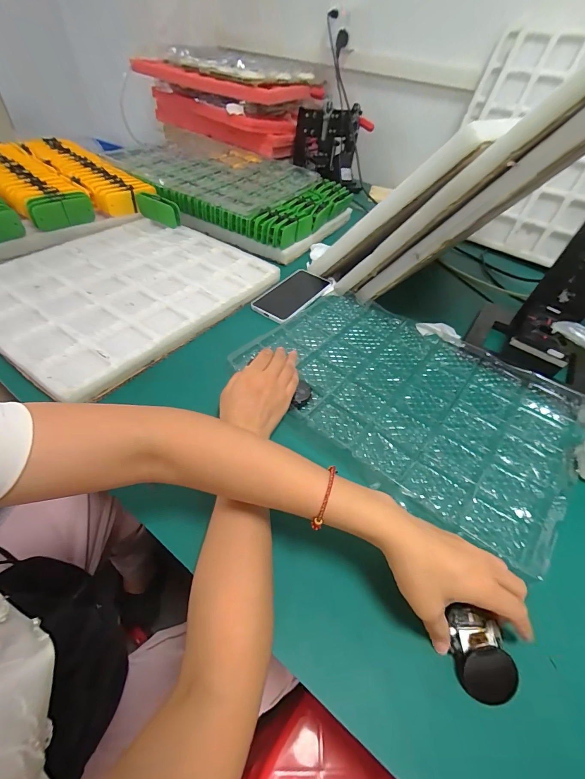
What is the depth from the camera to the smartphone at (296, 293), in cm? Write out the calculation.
Opposite edges: (251, 305), (332, 281)
Actual size across the view ≈ 16.1 cm
Size in pixels = √((332 − 251)² + (305 − 281)²) = 84 px
Focal length ≈ 330 px
Distance from the camera = focal length × actual size / size in pixels = 330 × 16.1 / 84 = 63.3 cm
